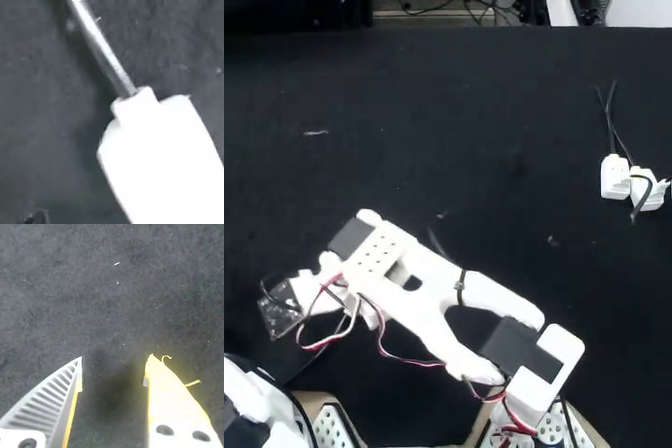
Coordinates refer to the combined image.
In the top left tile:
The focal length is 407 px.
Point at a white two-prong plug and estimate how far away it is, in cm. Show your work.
Location: (170, 175)
Endpoints: (106, 176), (214, 146)
Size in the image = √((214 - 106)² + (176 - 146)²) = 112 px
Actual size ≈ 3.5 cm
Depth = focal length · actual size / size in the image = 407 · 3.5 / 112 = 12.7 cm
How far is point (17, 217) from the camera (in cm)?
15.9
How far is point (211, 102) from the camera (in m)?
0.132
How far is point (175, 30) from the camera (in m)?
0.122
